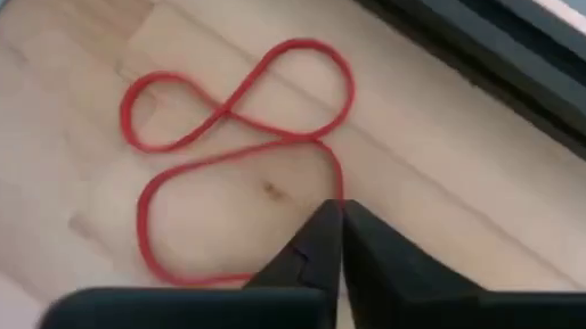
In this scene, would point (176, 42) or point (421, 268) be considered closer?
point (421, 268)

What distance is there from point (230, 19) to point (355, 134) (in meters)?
0.05

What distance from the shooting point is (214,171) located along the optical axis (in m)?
0.11

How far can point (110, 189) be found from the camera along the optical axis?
0.360 feet

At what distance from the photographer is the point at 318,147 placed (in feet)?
0.35

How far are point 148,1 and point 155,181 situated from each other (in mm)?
55

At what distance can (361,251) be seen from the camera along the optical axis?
77mm

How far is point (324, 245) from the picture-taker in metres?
0.07

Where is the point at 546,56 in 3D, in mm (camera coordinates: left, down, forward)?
(-68, -29, 94)

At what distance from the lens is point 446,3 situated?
97 millimetres

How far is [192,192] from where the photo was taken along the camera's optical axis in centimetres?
10.9

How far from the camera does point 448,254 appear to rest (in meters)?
0.10

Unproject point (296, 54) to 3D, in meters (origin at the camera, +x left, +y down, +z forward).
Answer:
(-0.001, -0.033, 0.109)

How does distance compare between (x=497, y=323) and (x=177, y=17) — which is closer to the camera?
(x=497, y=323)

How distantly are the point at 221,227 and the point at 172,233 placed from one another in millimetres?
14

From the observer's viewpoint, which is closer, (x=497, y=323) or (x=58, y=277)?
(x=497, y=323)

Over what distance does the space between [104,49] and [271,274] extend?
0.09 m
